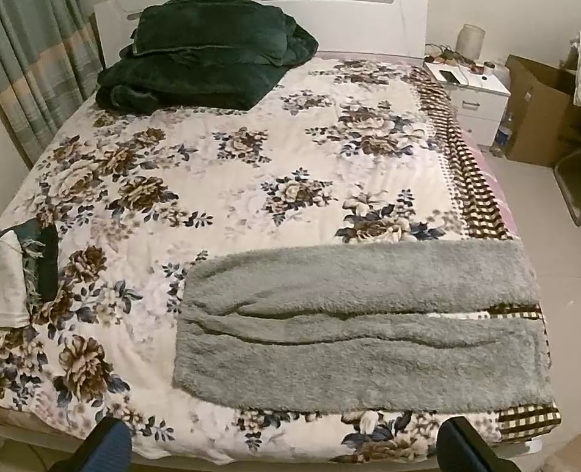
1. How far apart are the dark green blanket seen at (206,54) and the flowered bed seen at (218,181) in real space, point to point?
733 mm
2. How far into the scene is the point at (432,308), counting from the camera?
848 mm
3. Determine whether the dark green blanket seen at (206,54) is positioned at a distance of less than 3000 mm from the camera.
yep
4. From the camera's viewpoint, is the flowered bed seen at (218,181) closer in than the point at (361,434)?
nope
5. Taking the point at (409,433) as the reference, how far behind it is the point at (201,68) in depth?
788 mm
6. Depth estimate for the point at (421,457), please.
693 mm
